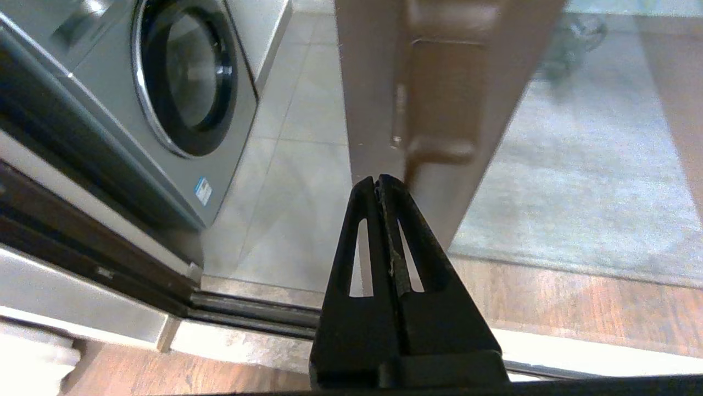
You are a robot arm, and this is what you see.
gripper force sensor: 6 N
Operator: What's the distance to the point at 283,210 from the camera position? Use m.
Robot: 1.32
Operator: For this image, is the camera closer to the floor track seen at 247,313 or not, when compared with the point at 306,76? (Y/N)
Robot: Y
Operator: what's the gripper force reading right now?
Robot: it's 6 N.
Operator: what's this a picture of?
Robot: it's a gripper's view of a brown-framed sliding door, with a grey front-loading washer on a tiled floor beyond it.
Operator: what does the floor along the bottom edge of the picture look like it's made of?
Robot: it looks like wood or a wood-style laminate.
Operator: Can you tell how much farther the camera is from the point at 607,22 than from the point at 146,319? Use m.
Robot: 0.58
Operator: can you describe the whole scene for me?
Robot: a black gripper points into a doorway with a dark track running along the floor. on the left, a grey front-loading machine with a round door stands on pale tiles. a brown sliding door panel with a recessed handle is in the middle, and through the glass on the right there's a greyish mat on a wood-look floor.
